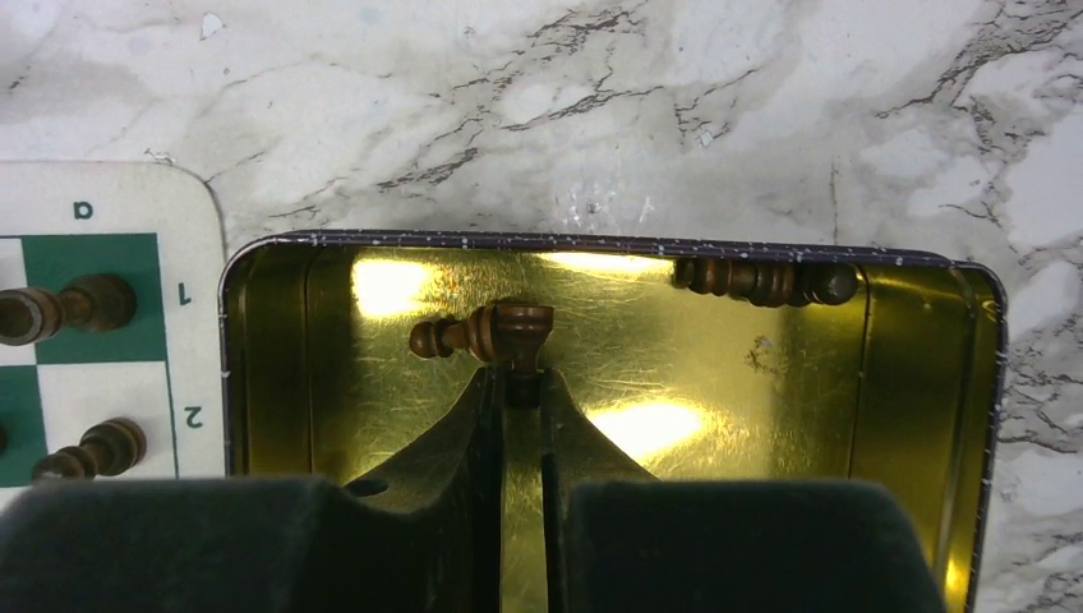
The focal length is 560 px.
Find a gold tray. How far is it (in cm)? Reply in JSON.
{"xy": [734, 390], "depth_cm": 17.4}
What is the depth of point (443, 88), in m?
0.16
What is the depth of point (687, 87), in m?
0.16
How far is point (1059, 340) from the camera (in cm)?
18.3
